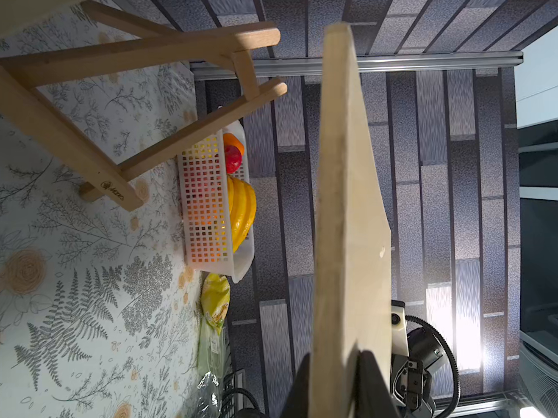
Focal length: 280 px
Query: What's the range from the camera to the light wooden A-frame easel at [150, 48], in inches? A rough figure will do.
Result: 11 inches.
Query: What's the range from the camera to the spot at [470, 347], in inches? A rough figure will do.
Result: 33 inches.
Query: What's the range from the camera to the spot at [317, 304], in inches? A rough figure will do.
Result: 3 inches.
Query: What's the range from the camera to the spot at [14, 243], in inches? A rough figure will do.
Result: 12 inches.
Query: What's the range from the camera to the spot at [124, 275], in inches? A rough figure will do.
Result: 18 inches.
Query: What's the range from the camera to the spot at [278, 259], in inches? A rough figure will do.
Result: 34 inches.
